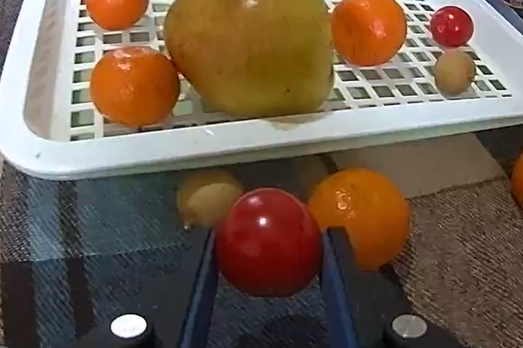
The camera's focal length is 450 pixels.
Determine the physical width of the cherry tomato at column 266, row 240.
27 mm.
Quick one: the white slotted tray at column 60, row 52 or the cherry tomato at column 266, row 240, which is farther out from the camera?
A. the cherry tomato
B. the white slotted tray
B
